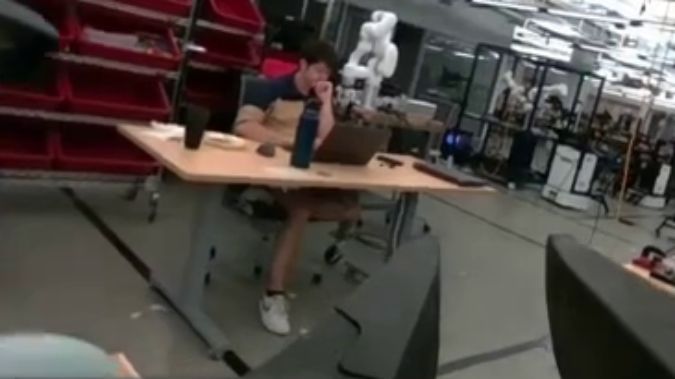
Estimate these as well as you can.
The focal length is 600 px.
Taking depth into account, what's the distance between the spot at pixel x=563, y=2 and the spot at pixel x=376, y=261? Roughly 3.170 m in a straight line.
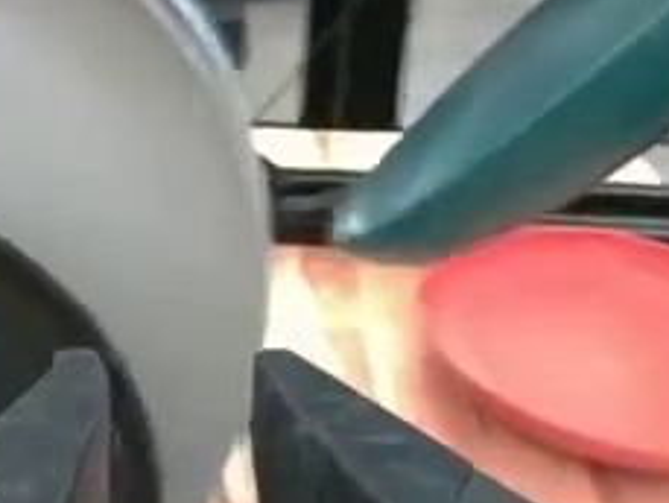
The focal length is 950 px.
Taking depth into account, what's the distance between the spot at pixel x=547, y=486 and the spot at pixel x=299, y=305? Roughly 0.168 m in a straight line.
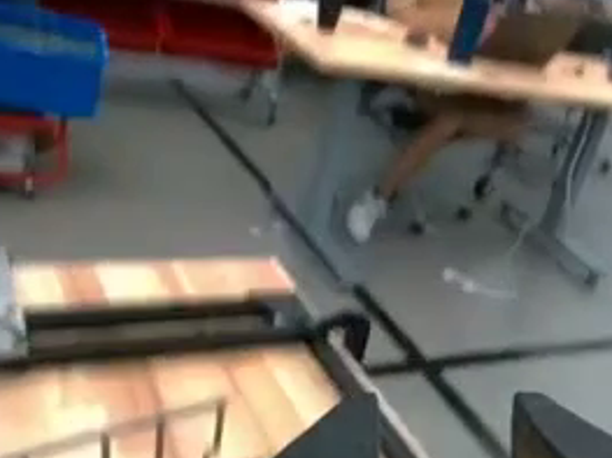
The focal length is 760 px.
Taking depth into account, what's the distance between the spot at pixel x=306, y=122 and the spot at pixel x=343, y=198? Roughly 0.975 m in a straight line.
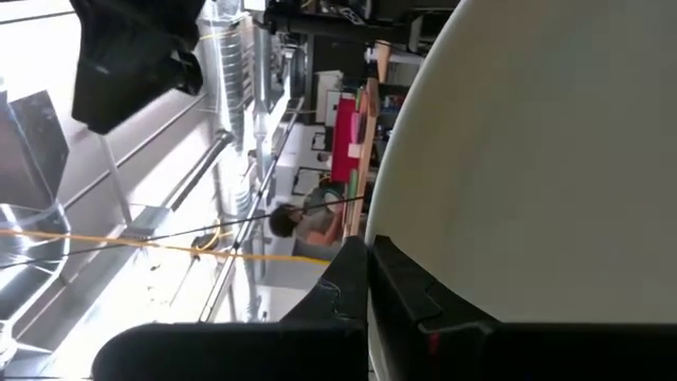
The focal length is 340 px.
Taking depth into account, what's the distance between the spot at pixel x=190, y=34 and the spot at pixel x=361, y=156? Roughly 1.970 m in a straight line.
